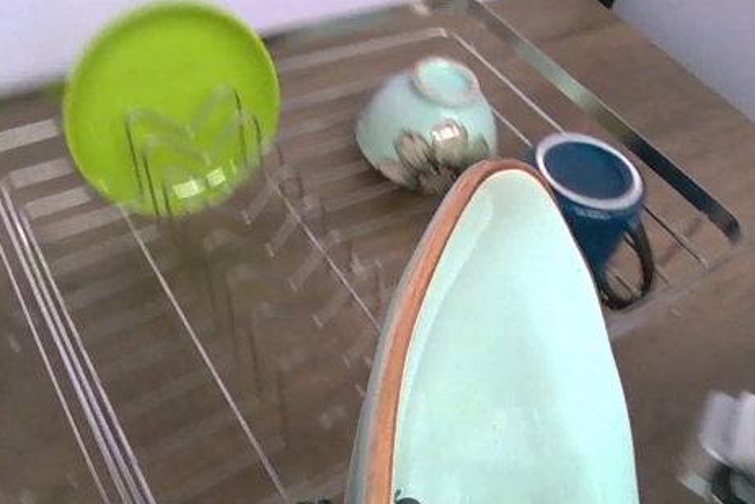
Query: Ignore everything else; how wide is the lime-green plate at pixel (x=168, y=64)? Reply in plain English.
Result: I'd estimate 13.8 centimeters.
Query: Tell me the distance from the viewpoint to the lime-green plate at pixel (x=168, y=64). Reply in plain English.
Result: 42.7 centimeters.
